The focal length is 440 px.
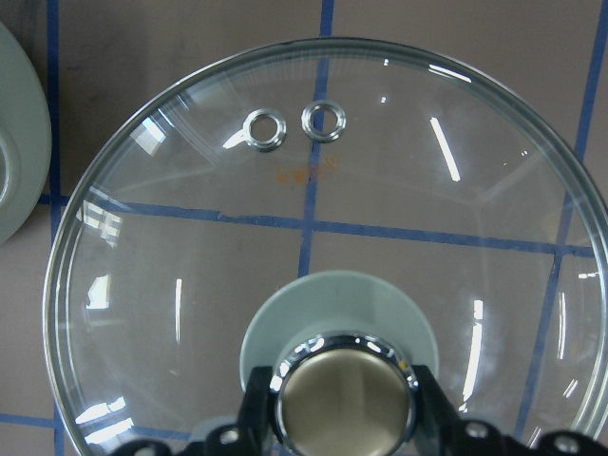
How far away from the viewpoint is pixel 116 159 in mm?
185

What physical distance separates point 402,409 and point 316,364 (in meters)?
0.028

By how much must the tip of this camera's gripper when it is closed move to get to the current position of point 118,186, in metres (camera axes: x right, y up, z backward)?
(-0.095, 0.077, -0.032)

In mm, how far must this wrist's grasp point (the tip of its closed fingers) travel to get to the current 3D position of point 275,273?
257

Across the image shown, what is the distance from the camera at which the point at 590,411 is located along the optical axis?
19.2 cm

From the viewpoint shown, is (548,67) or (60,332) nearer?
(60,332)

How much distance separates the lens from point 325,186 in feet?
1.291

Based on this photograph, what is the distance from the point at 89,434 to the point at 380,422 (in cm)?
14.2

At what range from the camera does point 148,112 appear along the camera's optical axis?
0.181 metres

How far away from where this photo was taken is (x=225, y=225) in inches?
15.76

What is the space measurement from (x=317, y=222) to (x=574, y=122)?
0.244 metres

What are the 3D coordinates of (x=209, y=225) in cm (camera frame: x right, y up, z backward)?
(-9.0, 0.0, -39.5)

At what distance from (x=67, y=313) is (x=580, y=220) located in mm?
225

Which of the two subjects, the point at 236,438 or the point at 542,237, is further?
the point at 542,237

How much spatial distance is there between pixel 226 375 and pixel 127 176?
266mm

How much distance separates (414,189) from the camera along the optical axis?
380 mm

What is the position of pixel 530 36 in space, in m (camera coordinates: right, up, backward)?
(0.188, 0.161, -0.372)

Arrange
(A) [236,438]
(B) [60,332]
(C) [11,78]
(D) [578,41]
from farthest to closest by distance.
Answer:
(D) [578,41] > (C) [11,78] > (B) [60,332] > (A) [236,438]

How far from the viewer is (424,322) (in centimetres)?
15.2

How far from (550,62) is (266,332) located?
362 mm

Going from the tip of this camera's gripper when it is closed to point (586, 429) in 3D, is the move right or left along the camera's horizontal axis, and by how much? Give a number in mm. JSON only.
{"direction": "right", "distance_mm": 113}

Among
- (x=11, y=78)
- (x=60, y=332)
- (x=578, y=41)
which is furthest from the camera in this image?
(x=578, y=41)

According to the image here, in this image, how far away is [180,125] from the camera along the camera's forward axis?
19.7 centimetres

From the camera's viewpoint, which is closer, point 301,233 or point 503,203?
point 503,203

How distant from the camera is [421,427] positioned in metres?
0.137

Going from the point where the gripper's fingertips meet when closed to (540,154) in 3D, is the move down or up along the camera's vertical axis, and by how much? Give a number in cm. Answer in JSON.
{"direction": "up", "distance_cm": 8.9}

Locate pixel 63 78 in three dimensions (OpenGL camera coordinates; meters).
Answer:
(-0.218, 0.130, -0.387)
